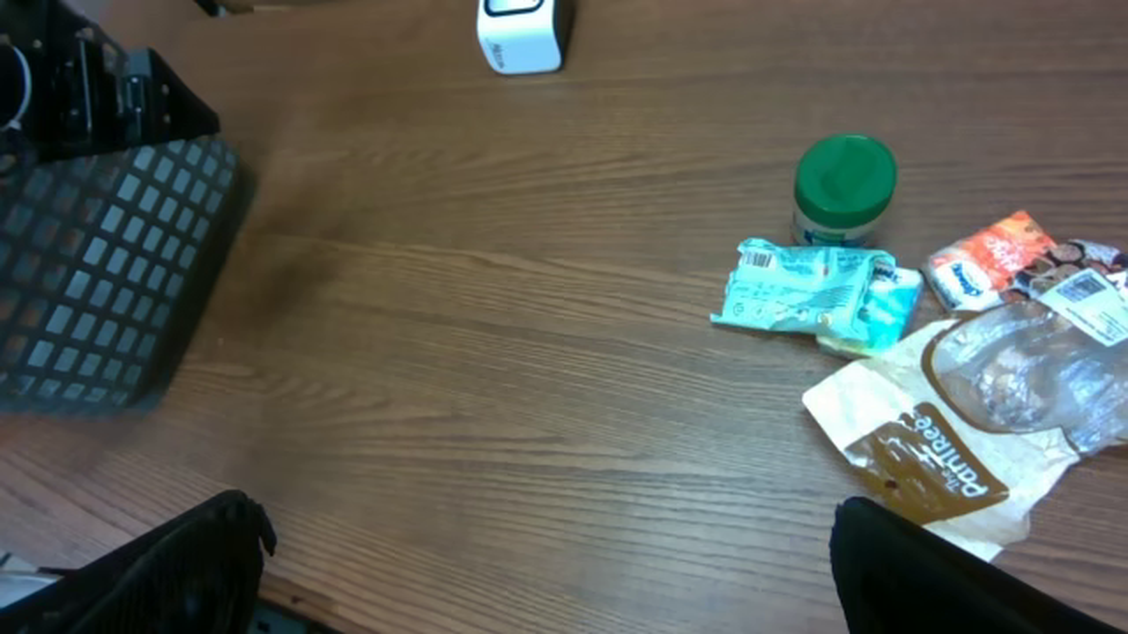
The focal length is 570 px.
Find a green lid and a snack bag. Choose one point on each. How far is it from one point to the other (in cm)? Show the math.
Green lid: at (848, 166), depth ≈ 40.0 cm
Snack bag: at (973, 266), depth ≈ 40.6 cm
Difference in the image plane ≈ 11.7 cm
Depth difference = 40.6 − 40.0 = 0.6 cm
Straight-line distance = √(difference in the image plane² + depth difference²) = √(11.7² + 0.6²) = 11.7 cm
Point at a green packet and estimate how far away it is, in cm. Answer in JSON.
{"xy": [797, 289], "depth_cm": 43.7}
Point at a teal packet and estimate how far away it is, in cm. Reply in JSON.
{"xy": [899, 282], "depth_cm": 41.5}
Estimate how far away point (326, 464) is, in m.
0.559
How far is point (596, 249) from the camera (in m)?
0.541
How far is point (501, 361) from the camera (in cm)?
53.3
